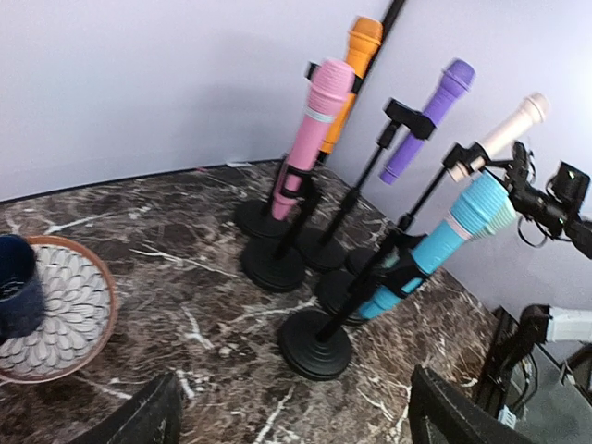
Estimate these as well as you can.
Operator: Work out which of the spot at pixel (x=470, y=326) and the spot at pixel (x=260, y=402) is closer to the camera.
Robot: the spot at pixel (x=260, y=402)
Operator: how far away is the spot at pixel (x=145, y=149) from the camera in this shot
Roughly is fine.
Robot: 56 cm
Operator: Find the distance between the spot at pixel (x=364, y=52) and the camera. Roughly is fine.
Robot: 41 cm
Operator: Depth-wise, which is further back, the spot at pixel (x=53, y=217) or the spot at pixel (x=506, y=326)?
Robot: the spot at pixel (x=506, y=326)
